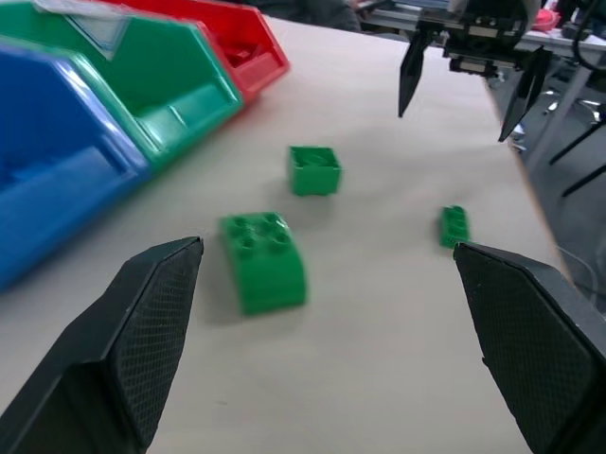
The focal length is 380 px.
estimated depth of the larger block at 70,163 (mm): 151
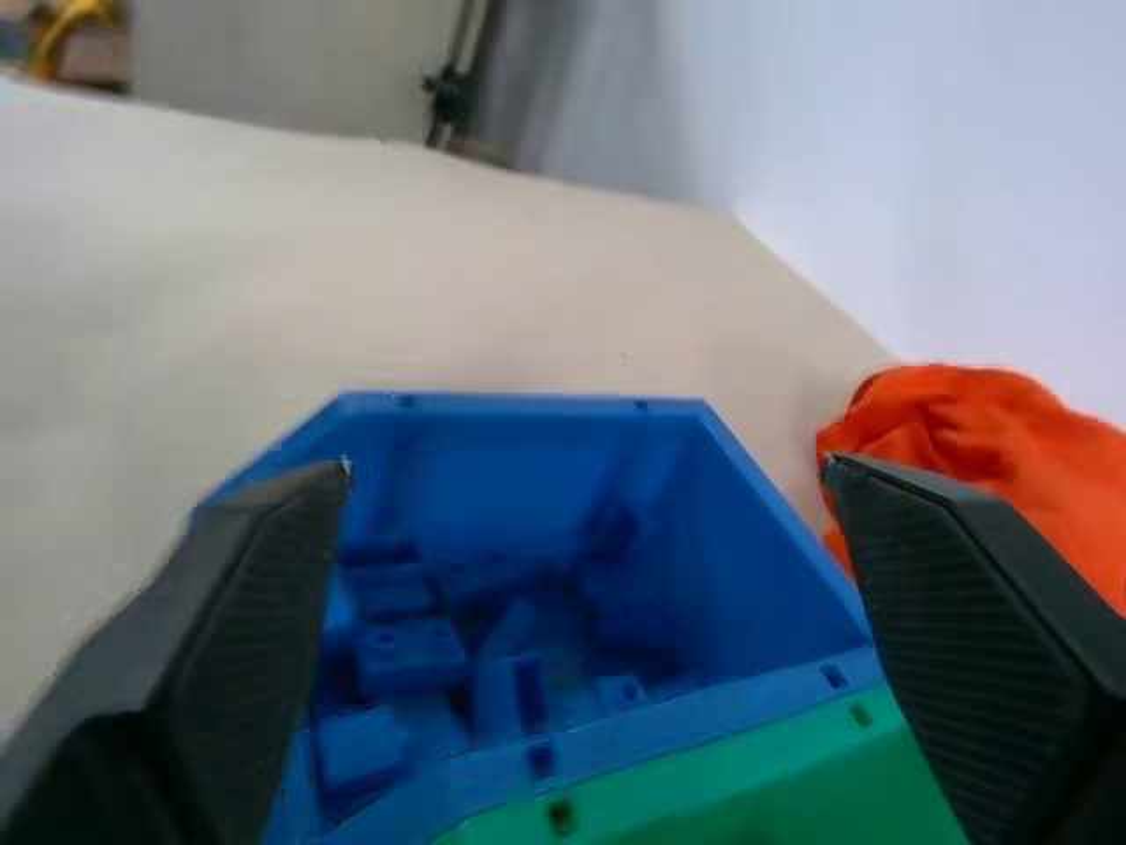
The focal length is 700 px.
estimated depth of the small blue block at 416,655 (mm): 197
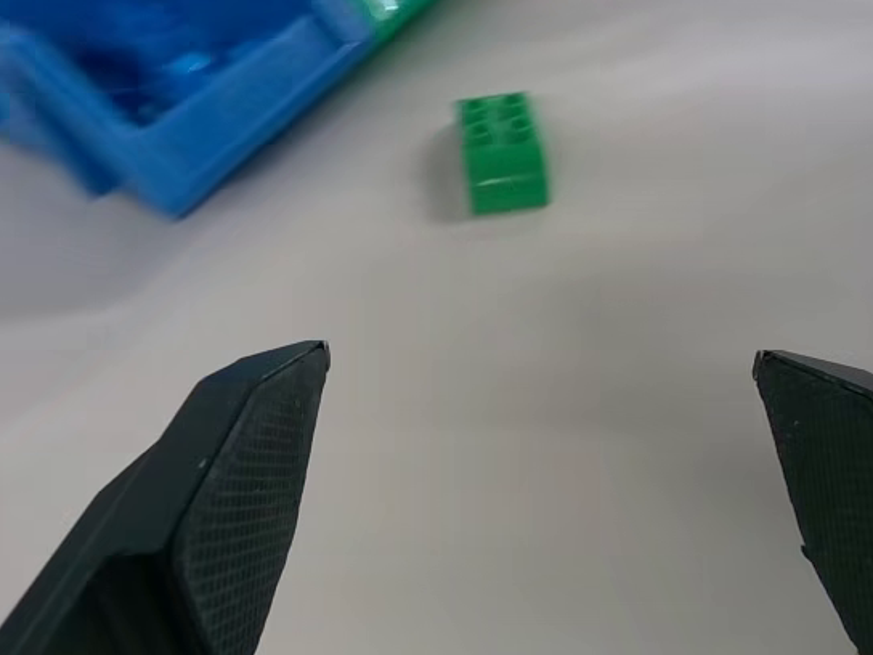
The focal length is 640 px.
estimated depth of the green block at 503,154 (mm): 235
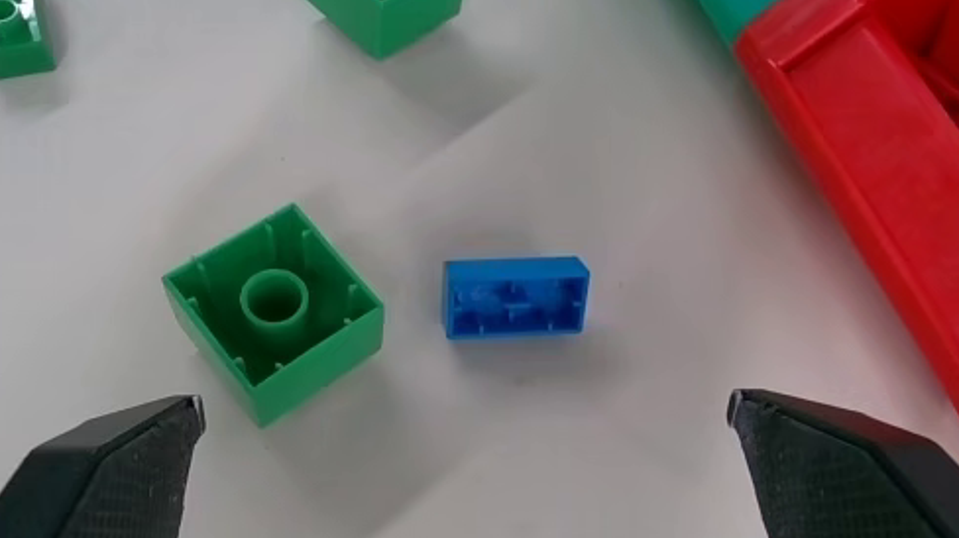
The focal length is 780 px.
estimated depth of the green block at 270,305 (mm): 167
